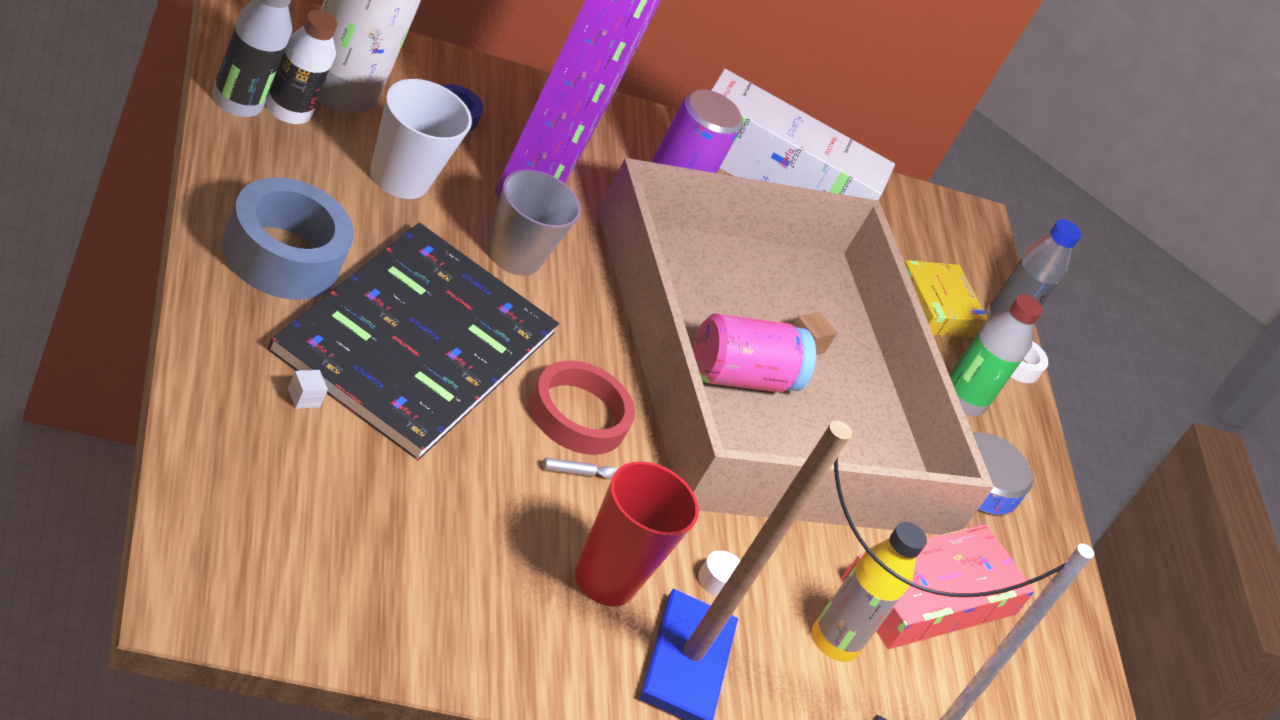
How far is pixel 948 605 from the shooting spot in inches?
85.67

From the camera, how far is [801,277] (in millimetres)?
2496

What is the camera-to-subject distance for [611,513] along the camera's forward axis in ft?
6.54

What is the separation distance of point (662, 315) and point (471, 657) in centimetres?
45.5

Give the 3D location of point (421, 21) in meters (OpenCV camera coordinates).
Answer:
(-0.257, -0.399, 2.786)

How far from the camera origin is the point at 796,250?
99.43 inches

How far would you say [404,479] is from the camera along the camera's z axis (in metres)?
2.07

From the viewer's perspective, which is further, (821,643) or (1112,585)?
(1112,585)

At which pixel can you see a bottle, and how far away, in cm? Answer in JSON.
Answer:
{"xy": [303, 69], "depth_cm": 230.1}

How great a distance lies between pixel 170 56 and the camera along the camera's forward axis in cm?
280.0

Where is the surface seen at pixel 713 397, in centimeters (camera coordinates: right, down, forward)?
(7.2, 3.7, 230.5)

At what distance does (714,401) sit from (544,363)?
0.18 m

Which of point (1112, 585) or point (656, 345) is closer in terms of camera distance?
point (656, 345)

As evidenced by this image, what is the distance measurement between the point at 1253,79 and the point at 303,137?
2563mm

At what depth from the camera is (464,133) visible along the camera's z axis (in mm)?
2291

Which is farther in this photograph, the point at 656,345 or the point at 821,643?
the point at 656,345

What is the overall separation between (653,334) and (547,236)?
0.14 meters

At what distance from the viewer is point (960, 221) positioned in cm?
269.3
